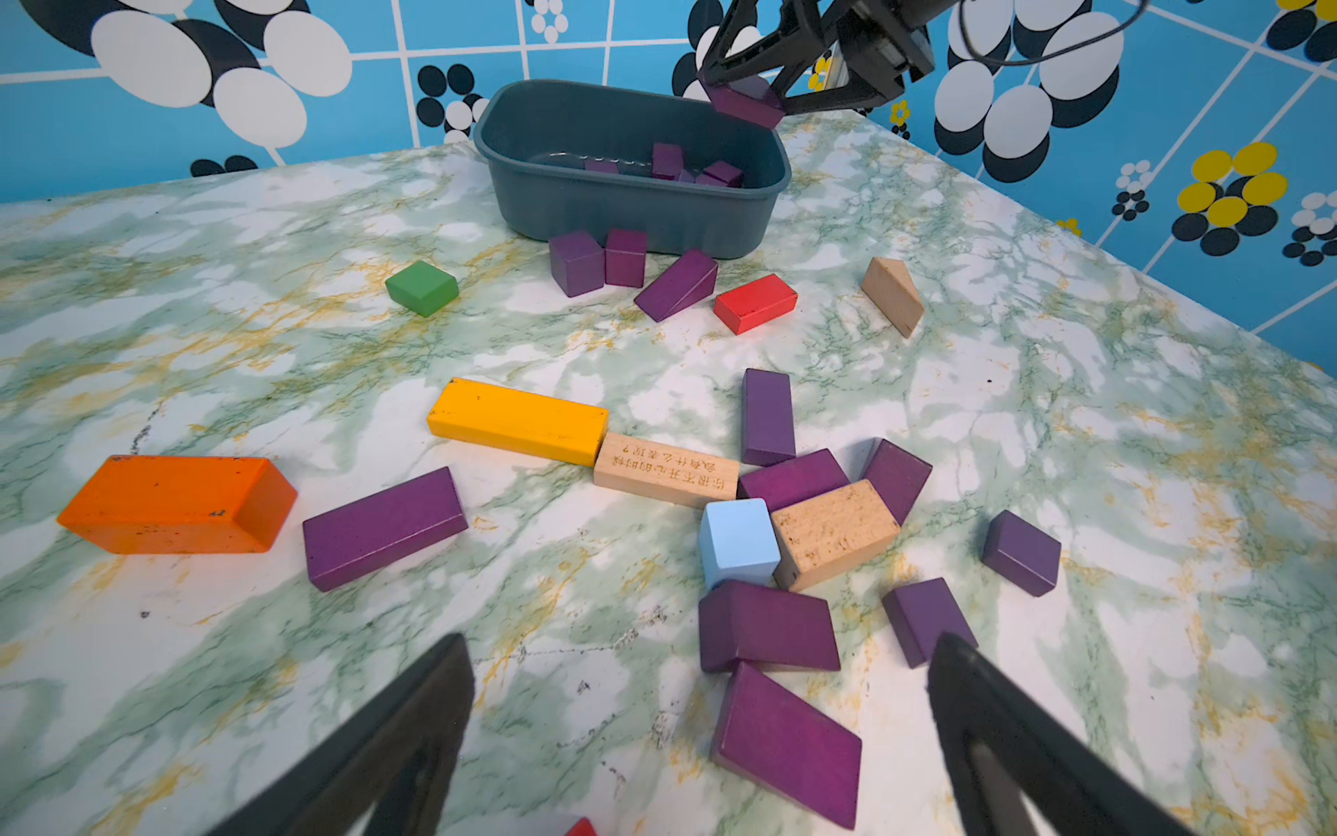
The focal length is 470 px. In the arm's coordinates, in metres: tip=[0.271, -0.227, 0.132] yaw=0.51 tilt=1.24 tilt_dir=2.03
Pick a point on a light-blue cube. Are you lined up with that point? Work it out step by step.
Light-blue cube: pixel (740, 550)
Going straight down, the gripper lands at: (648, 760)
Offset right in the picture ≈ 0.034 m
Offset up in the picture ≈ 0.068 m
Picture right, in the arm's axes = (cos(yaw), sin(yaw)) = (cos(0.51), sin(0.51)) = (0.873, 0.488)
Picture up, in the arm's axes = (-sin(yaw), cos(yaw)) = (-0.488, 0.873)
Move = offset right * picture right + offset up * picture up = 0.034 * (0.873, 0.488) + 0.068 * (-0.488, 0.873) = (-0.004, 0.076) m
New position = tip + move = (0.271, -0.227) + (-0.004, 0.076) = (0.267, -0.151) m
Length of the move = sqrt((-0.004)^2 + 0.076^2) = 0.076 m
Lined up (within 0.02 m)? 0.076 >= 0.02, so no
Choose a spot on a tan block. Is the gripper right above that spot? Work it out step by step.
Tan block: pixel (838, 529)
Going straight down, the gripper lands at: (648, 760)
Offset right in the picture ≈ 0.083 m
Offset up in the picture ≈ 0.081 m
Picture right, in the arm's axes = (cos(yaw), sin(yaw)) = (cos(0.51), sin(0.51)) = (0.873, 0.488)
Picture up, in the arm's axes = (-sin(yaw), cos(yaw)) = (-0.488, 0.873)
Move = offset right * picture right + offset up * picture up = 0.083 * (0.873, 0.488) + 0.081 * (-0.488, 0.873) = (0.033, 0.111) m
New position = tip + move = (0.271, -0.227) + (0.033, 0.111) = (0.304, -0.116) m
Length of the move = sqrt(0.033^2 + 0.111^2) = 0.116 m
Lined up (within 0.02 m)? 0.116 >= 0.02, so no
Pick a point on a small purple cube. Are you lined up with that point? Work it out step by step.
Small purple cube: pixel (1023, 550)
Going straight down, the gripper lands at: (648, 760)
Offset right in the picture ≈ 0.191 m
Offset up in the picture ≈ 0.085 m
Picture right, in the arm's axes = (cos(yaw), sin(yaw)) = (cos(0.51), sin(0.51)) = (0.873, 0.488)
Picture up, in the arm's axes = (-sin(yaw), cos(yaw)) = (-0.488, 0.873)
Move = offset right * picture right + offset up * picture up = 0.191 * (0.873, 0.488) + 0.085 * (-0.488, 0.873) = (0.125, 0.167) m
New position = tip + move = (0.271, -0.227) + (0.125, 0.167) = (0.396, -0.060) m
Length of the move = sqrt(0.125^2 + 0.167^2) = 0.209 m
Lined up (within 0.02 m)? 0.209 >= 0.02, so no
